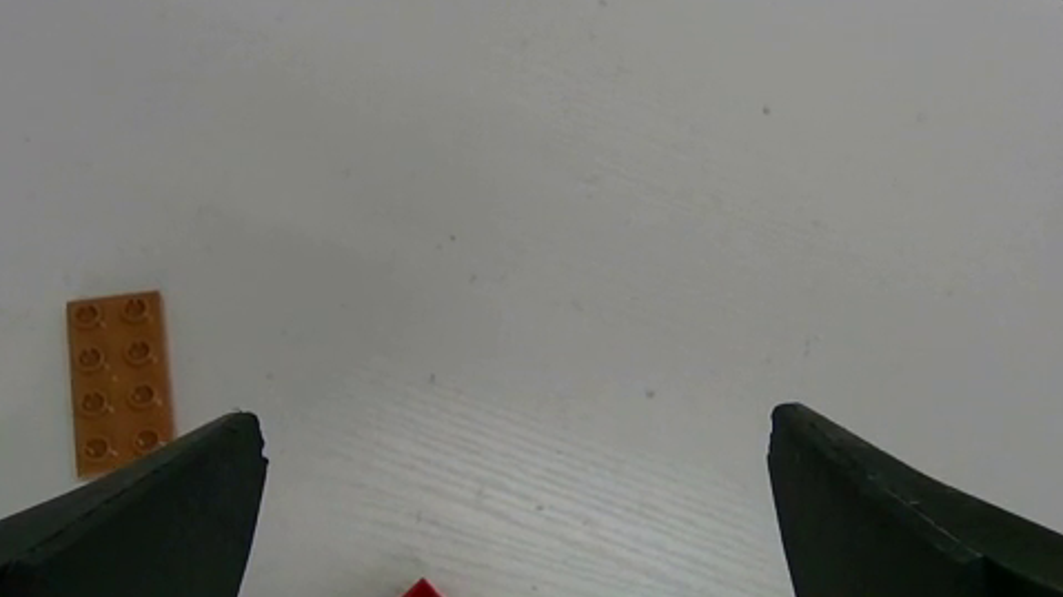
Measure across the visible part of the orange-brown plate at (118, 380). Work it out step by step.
True span ≈ 3.2 cm
Edge pixels: (72, 388), (170, 381)
Apparent span = sqrt((170 - 72)^2 + (388 - 381)^2) = 98 px
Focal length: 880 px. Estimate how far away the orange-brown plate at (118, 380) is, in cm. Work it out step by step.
Depth = focal length * true span / apparent span = 880 * 3.2 / 98 = 28.7 cm
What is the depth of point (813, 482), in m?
0.124
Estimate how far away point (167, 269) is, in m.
0.328
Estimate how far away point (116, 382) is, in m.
0.302
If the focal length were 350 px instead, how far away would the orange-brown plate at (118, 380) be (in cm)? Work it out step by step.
Depth = focal length * true span / apparent span = 350 * 3.2 / 98 = 11.4 cm
